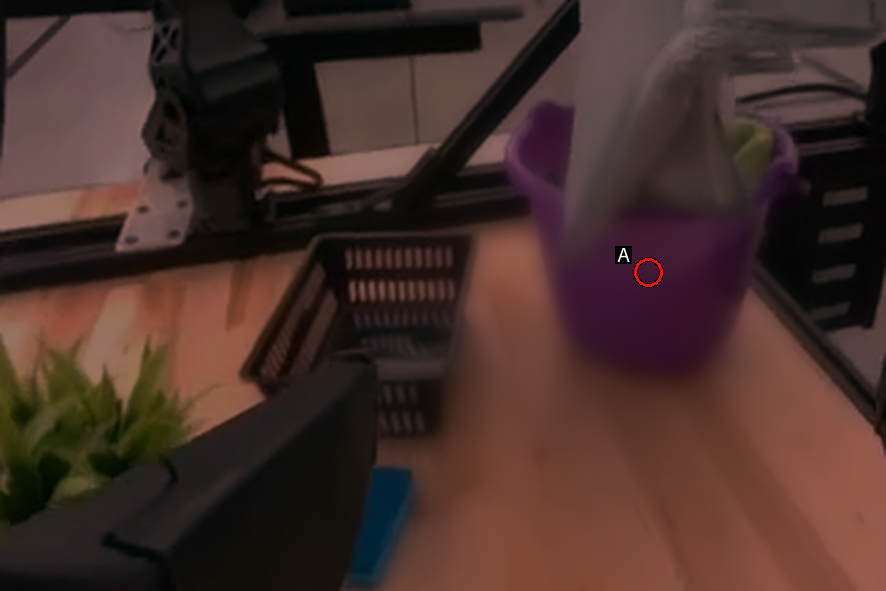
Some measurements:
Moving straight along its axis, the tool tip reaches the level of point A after 31.8cm.
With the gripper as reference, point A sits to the right.
